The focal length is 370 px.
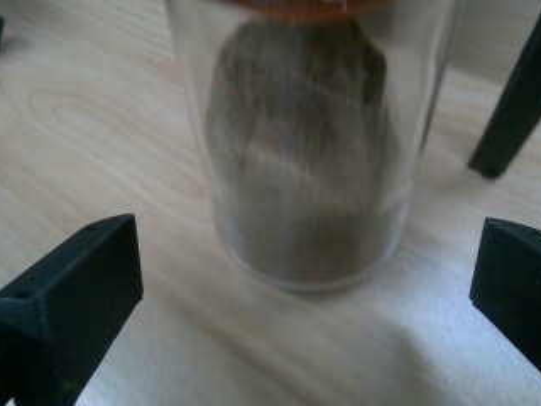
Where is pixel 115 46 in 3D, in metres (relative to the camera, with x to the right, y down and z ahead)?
(-0.054, -0.055, 0.128)

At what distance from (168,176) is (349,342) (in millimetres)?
59

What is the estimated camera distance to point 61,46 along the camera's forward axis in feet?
0.428

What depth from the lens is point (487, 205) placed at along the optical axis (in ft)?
0.274

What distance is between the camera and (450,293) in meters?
0.074

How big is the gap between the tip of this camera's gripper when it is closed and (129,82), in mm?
71

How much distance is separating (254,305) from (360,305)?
0.071ft

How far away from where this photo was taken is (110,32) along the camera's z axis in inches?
5.22

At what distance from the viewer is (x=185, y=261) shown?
8.2 cm

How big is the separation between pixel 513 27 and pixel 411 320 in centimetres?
10.4

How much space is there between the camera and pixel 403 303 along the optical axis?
74 mm

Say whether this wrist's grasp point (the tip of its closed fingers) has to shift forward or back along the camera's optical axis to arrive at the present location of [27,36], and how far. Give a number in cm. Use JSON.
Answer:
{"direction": "forward", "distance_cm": 2.3}

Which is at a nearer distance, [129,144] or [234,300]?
[234,300]

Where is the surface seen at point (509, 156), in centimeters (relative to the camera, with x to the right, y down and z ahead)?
(5.3, -1.0, 8.0)

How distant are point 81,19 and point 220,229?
11.4 centimetres

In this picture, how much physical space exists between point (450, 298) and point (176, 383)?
0.056 metres

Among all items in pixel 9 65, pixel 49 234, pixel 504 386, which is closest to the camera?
pixel 504 386

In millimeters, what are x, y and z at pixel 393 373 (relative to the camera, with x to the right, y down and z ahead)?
(23, 31, 67)

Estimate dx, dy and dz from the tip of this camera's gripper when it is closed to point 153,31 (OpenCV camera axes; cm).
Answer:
(-5.1, -6.8, 1.9)

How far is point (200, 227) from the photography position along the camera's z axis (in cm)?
8.7

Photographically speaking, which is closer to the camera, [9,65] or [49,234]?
[49,234]

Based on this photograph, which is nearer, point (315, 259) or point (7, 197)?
point (315, 259)

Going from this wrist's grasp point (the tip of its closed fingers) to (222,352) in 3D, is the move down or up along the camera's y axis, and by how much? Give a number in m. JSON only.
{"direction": "down", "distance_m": 0.023}

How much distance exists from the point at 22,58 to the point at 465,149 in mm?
146

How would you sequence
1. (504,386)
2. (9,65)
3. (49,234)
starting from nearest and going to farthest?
(504,386)
(49,234)
(9,65)

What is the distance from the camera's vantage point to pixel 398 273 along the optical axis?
77 millimetres

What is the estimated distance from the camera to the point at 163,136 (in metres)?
0.104
